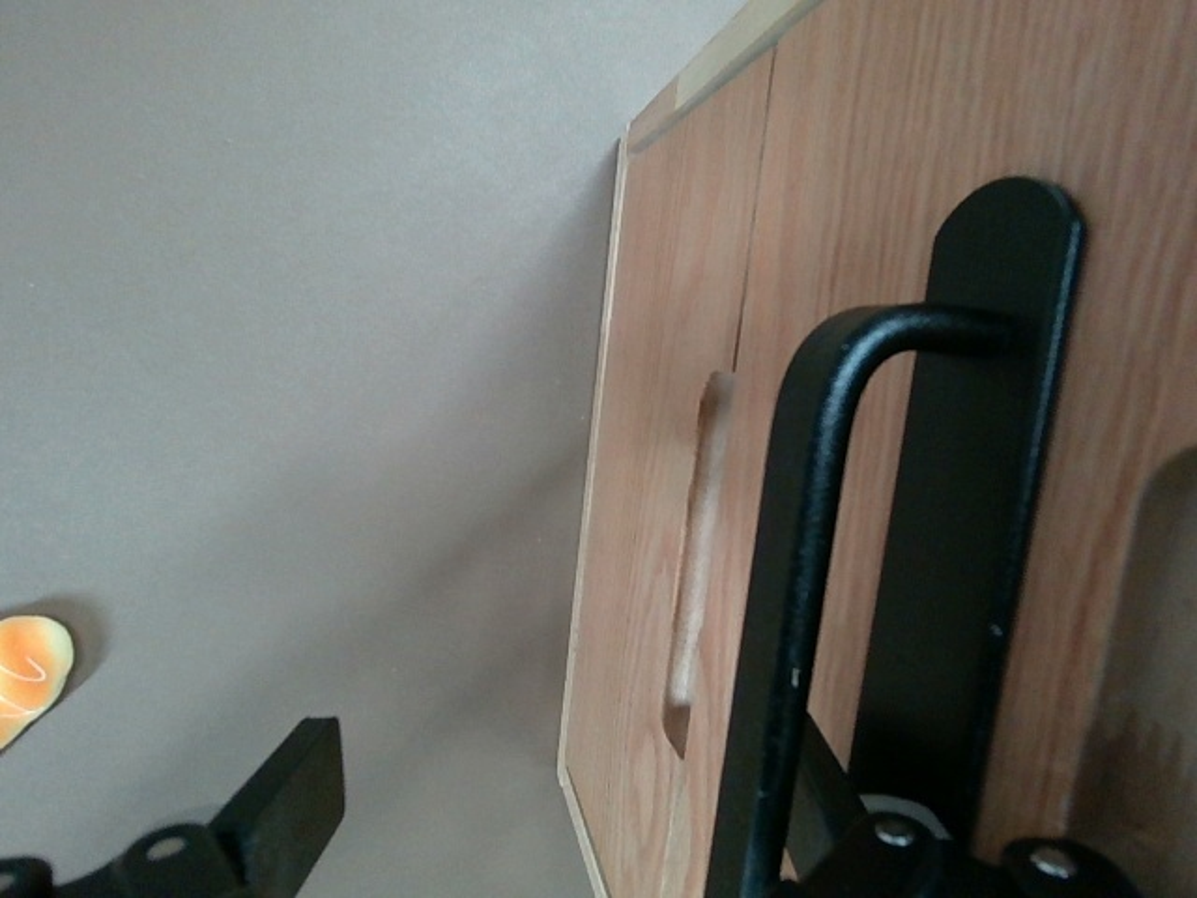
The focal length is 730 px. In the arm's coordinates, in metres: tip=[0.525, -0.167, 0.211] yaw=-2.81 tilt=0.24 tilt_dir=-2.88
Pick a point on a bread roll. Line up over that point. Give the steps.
Bread roll: pixel (28, 670)
Where the gripper would land: (479, 499)
Offset right in the picture: about -0.185 m
Offset up in the picture: about -0.054 m
Picture right, in the arm's axes = (cos(yaw), sin(yaw)) = (cos(-2.81), sin(-2.81)) = (-0.946, -0.326)
Picture up, in the arm's axes = (-sin(yaw), cos(yaw)) = (0.326, -0.946)
Move = offset right * picture right + offset up * picture up = -0.185 * (-0.946, -0.326) + (-0.054) * (0.326, -0.946) = (0.157, 0.111) m
Goal = tip + move = (0.525, -0.167) + (0.157, 0.111) = (0.682, -0.056) m
Length of the move = sqrt(0.157^2 + 0.111^2) = 0.192 m
Lined up already (within 0.02 m)? 0.192 >= 0.02, so no
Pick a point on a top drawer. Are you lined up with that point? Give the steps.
Top drawer: pixel (896, 337)
Where the gripper would land: (479, 499)
Offset right in the picture: about 0.042 m
Offset up in the picture: about 0.080 m
Picture right, in the arm's axes = (cos(yaw), sin(yaw)) = (cos(-2.81), sin(-2.81)) = (-0.946, -0.326)
Picture up, in the arm's axes = (-sin(yaw), cos(yaw)) = (0.326, -0.946)
Move = offset right * picture right + offset up * picture up = 0.042 * (-0.946, -0.326) + 0.080 * (0.326, -0.946) = (-0.014, -0.089) m
Goal = tip + move = (0.525, -0.167) + (-0.014, -0.089) = (0.511, -0.256) m
Length of the move = sqrt((-0.014)^2 + (-0.089)^2) = 0.090 m
Lined up (within 0.02 m)? 0.090 >= 0.02, so no
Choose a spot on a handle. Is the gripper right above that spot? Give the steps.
Handle: pixel (797, 616)
Where the gripper would land: (479, 499)
Offset right in the picture: about 0.026 m
Offset up in the picture: about 0.041 m, ignoring height (the point only appears below the landing spot because of the viewpoint)
Picture right, in the arm's axes = (cos(yaw), sin(yaw)) = (cos(-2.81), sin(-2.81)) = (-0.946, -0.326)
Picture up, in the arm's axes = (-sin(yaw), cos(yaw)) = (0.326, -0.946)
Move = offset right * picture right + offset up * picture up = 0.026 * (-0.946, -0.326) + 0.041 * (0.326, -0.946) = (-0.011, -0.047) m
Goal = tip + move = (0.525, -0.167) + (-0.011, -0.047) = (0.514, -0.214) m
Length of the move = sqrt((-0.011)^2 + (-0.047)^2) = 0.048 m
Lined up (within 0.02 m)? 0.048 >= 0.02, so no
